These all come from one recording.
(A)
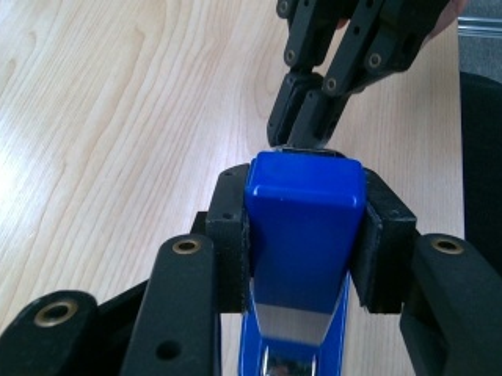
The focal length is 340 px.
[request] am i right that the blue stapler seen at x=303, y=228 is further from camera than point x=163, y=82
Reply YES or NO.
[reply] NO
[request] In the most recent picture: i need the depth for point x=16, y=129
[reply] 0.258 meters
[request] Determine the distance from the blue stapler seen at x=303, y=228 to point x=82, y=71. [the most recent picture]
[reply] 0.270 meters
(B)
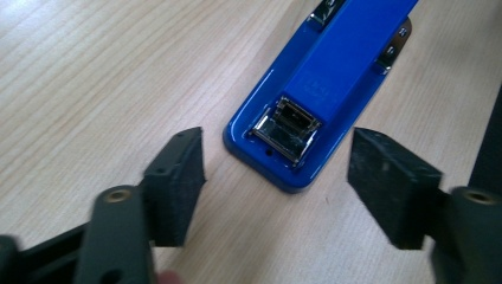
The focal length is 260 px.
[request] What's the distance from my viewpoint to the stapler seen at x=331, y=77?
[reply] 0.102 meters
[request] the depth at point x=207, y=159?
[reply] 0.125 meters
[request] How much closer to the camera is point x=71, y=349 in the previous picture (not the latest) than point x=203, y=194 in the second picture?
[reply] 0.070 meters
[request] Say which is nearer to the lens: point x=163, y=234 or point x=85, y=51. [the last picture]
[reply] point x=163, y=234
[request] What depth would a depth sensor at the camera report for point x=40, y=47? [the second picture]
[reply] 0.131 meters
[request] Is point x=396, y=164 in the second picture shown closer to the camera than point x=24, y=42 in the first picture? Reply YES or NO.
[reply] YES
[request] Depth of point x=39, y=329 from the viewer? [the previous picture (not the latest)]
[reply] 0.052 meters
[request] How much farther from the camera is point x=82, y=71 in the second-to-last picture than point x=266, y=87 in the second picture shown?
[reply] 0.142 meters
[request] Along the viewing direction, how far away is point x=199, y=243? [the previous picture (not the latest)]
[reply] 0.067 meters
